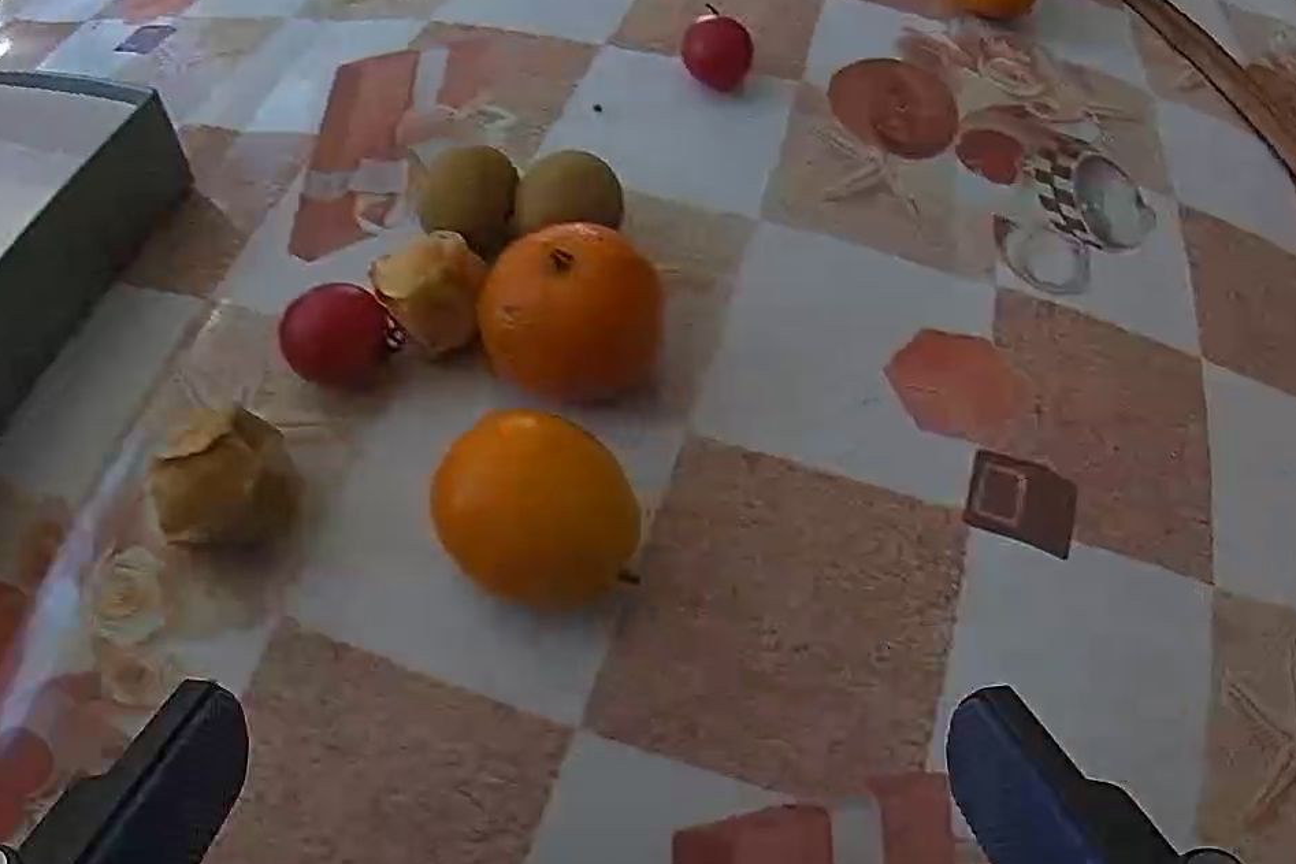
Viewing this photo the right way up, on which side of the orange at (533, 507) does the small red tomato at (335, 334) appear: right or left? Left.
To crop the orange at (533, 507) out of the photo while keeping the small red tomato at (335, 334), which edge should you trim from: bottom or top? Bottom.
